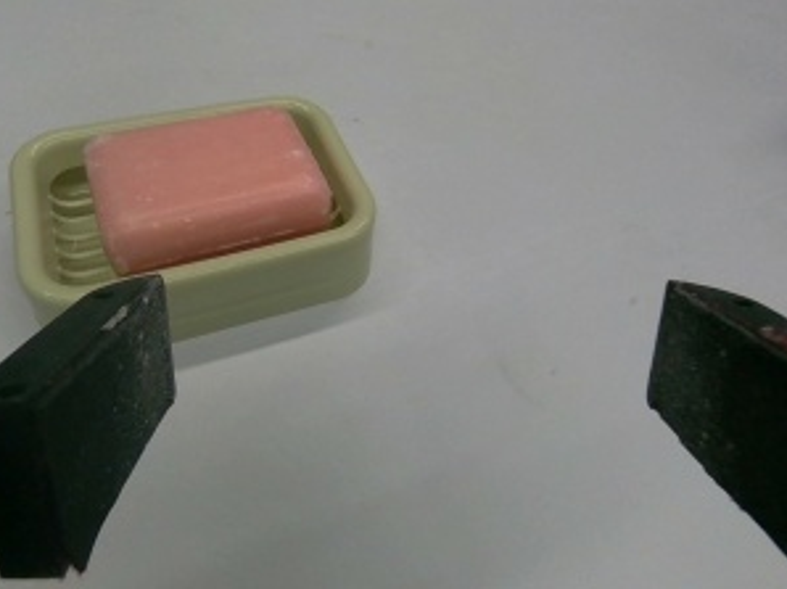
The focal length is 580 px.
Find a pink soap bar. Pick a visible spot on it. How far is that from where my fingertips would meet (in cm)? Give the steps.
Where the fingertips would meet: pixel (402, 310), depth ~ 11.4 cm
Pink soap bar: pixel (207, 186), depth ~ 19.1 cm
Forward = object depth - fingertip depth = 19.1 - 11.4 = 7.7 cm
Right of the fingertips ~ -5.8 cm
Down from the fingertips ~ -3.6 cm
Straight-line distance = sqrt(forward**2 + right**2 + down**2) = sqrt(7.7**2 + (-5.8)**2 + (-3.6)**2) = 10.3 cm
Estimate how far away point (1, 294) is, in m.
0.209
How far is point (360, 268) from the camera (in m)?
0.218
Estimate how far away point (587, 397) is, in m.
0.209
